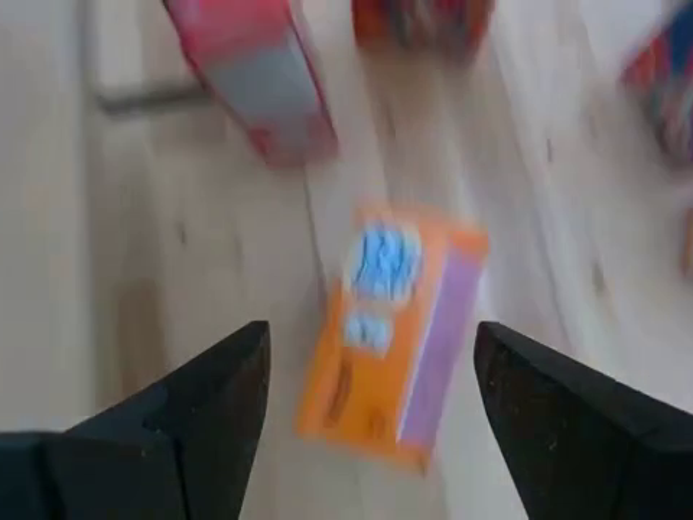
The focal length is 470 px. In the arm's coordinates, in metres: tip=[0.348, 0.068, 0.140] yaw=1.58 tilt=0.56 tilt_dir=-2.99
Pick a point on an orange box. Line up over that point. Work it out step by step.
Orange box: at (391, 335)
Spot straight below the gripper: (377, 342)
Offset right in the image: about 0.004 m
Offset up in the image: about 0.002 m
Image right, in the arm's axes = (cos(yaw), sin(yaw)) = (cos(1.58), sin(1.58)) = (-0.009, 1.000)
Image up, in the arm's axes = (-sin(yaw), cos(yaw)) = (-1.000, -0.009)
Move = offset right * image right + offset up * image up = 0.004 * (-0.009, 1.000) + 0.002 * (-1.000, -0.009) = (-0.002, 0.004) m
Target = tip + move = (0.348, 0.068) + (-0.002, 0.004) = (0.346, 0.072) m
Distance to move = sqrt((-0.002)^2 + 0.004^2) = 0.004 m
Lined up before moving (within 0.02 m)? 0.004 < 0.02, so yes
